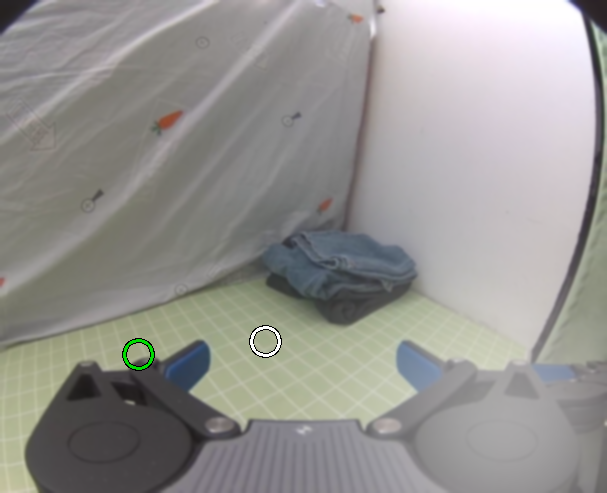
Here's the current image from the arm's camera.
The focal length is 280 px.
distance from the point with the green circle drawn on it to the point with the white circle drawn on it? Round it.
~23cm

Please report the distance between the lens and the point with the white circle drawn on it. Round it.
~50cm

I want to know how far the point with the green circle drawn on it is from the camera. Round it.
~41cm

